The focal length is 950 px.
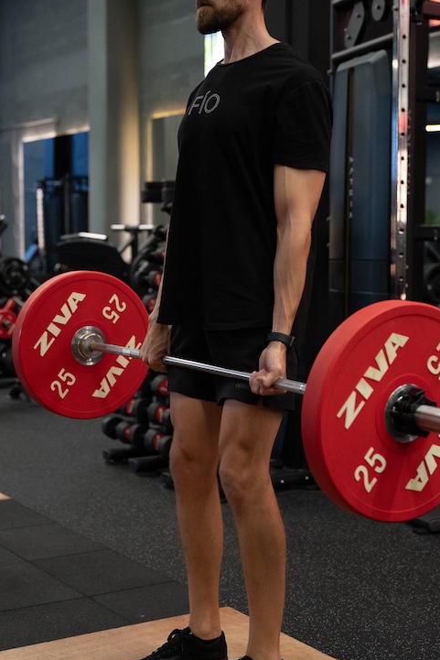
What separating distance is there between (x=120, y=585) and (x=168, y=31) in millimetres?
7283

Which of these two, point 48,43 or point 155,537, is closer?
point 155,537

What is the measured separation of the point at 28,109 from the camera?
37.6 feet

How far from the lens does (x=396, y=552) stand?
9.41 feet

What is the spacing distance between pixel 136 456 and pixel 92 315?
200 centimetres

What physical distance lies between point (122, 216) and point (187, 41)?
1.79 metres

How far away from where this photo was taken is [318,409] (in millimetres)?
1388

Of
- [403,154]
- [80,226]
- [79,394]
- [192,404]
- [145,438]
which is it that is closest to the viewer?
[192,404]

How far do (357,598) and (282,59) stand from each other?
1.45m

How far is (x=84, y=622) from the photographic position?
89.4 inches

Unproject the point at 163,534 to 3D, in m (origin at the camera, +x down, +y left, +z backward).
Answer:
(0.67, 0.19, -3.08)

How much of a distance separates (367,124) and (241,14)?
170 cm

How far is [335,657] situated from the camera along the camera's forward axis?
82.0 inches

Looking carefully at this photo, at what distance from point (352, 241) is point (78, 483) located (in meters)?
1.47

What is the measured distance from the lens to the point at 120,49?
9.31m

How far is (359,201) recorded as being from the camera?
11.0ft

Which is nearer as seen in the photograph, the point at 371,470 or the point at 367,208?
the point at 371,470

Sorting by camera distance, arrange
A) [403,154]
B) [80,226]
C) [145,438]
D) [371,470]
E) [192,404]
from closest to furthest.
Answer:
1. [371,470]
2. [192,404]
3. [403,154]
4. [145,438]
5. [80,226]

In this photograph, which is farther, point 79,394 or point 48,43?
point 48,43

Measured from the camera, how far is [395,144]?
302cm

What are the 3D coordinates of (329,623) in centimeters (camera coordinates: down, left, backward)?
(71, -27, -228)

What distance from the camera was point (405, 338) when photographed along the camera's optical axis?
1.47 m

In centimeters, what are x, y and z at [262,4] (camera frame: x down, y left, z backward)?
(-59, -8, -172)
